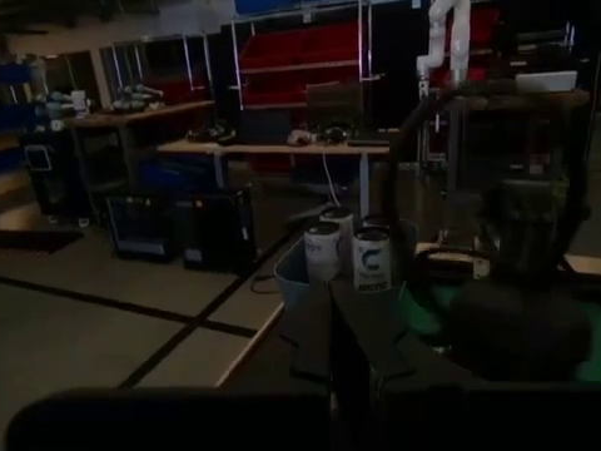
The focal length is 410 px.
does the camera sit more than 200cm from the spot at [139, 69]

Yes.

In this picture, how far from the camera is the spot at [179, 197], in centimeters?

272.0cm.

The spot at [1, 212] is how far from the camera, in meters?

4.285m.

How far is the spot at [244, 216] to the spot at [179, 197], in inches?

18.5in.

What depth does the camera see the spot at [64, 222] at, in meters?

3.873m.

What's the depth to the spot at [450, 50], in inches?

96.5in.

